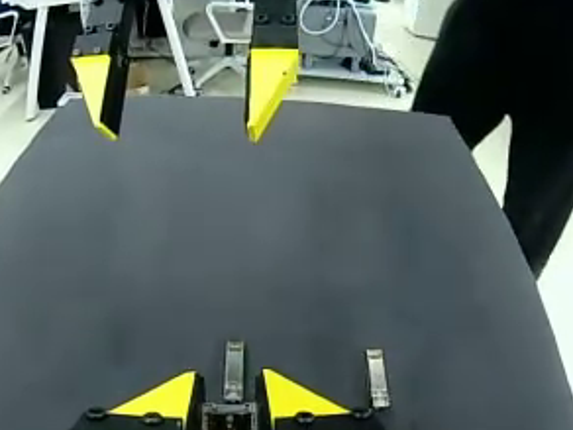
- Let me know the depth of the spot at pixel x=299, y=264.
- I'd estimate 41 centimeters.
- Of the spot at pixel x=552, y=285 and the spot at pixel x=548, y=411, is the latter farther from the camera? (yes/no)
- no
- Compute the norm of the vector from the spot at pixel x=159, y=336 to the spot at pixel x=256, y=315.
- About 9 centimeters apart.
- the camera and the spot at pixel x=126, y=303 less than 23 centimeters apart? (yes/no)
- no
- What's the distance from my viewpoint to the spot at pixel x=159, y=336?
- That's 34 centimeters.
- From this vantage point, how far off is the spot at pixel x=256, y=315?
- It's about 36 centimeters away.
